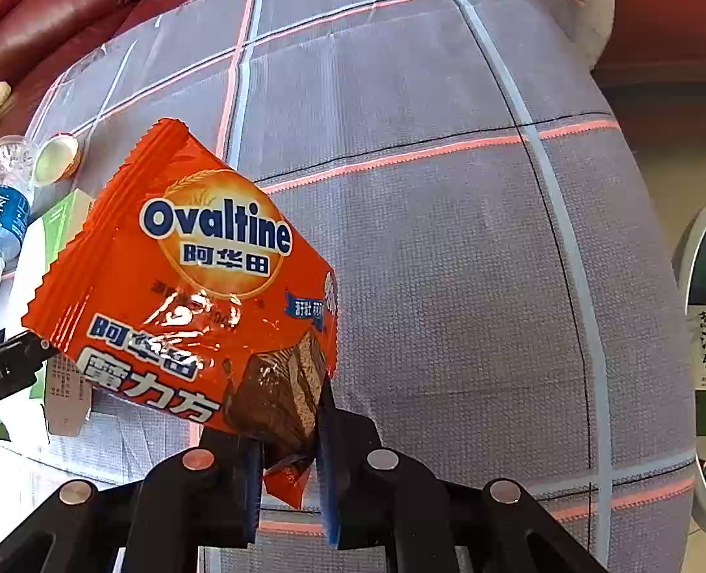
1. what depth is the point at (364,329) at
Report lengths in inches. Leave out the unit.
6.4
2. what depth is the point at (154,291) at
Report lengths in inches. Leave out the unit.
2.8
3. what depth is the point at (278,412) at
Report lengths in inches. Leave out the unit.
3.5
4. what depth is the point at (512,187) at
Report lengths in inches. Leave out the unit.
6.5
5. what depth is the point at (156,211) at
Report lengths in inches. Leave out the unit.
2.9
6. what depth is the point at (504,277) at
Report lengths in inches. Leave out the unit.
6.1
